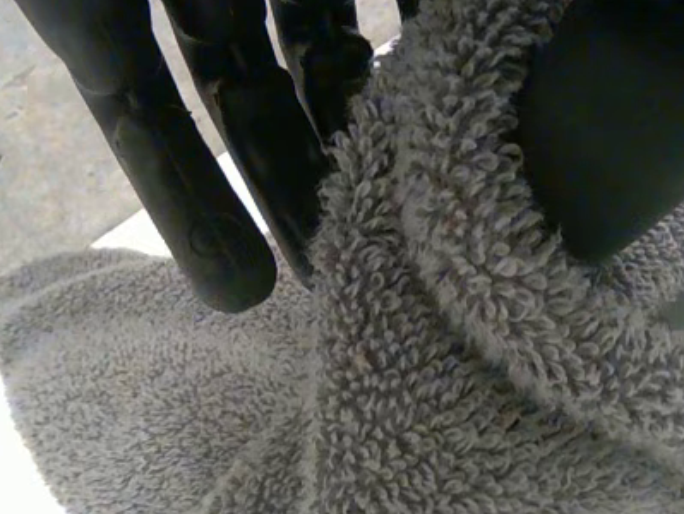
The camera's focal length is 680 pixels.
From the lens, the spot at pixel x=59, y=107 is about 61.4 cm away.
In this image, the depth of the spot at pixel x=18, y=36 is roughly 59.3 cm.
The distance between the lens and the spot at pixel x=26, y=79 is 60.1 cm.
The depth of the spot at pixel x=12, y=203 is 61.2 cm.
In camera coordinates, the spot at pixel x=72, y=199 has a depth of 63.2 cm.
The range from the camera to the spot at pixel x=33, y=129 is 60.9 cm.
